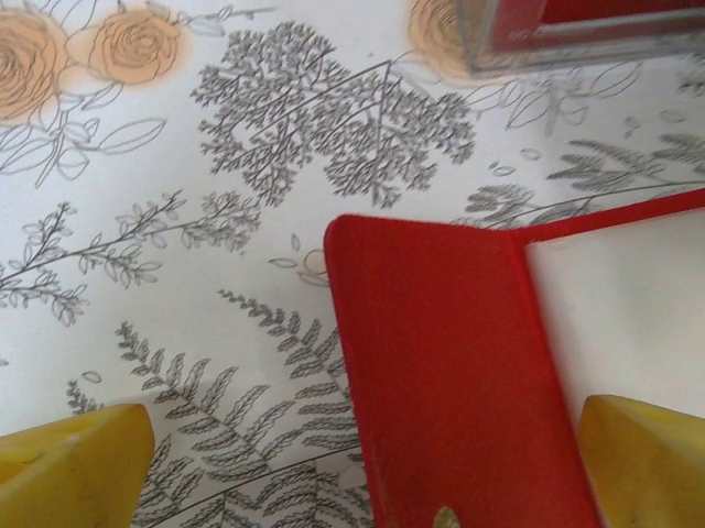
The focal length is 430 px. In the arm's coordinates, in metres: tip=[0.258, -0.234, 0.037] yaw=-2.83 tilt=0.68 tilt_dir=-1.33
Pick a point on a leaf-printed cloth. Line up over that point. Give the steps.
Leaf-printed cloth: pixel (182, 160)
Spot straight below the gripper: (359, 410)
Error right in the picture ~ -0.053 m
Error up in the picture ~ 0.072 m
Picture right, in the arm's axes = (cos(yaw), sin(yaw)) = (cos(-2.83), sin(-2.83)) = (-0.952, -0.307)
Picture up, in the arm's axes = (-sin(yaw), cos(yaw)) = (0.307, -0.952)
Move = error right * picture right + error up * picture up = -0.053 * (-0.952, -0.307) + 0.072 * (0.307, -0.952) = (0.073, -0.052) m
Target = tip + move = (0.258, -0.234) + (0.073, -0.052) = (0.331, -0.286) m
Distance to move = sqrt(0.073**2 + (-0.052)**2) = 0.090 m
Already lined up (within 0.02 m)? 0.090 >= 0.02, so no
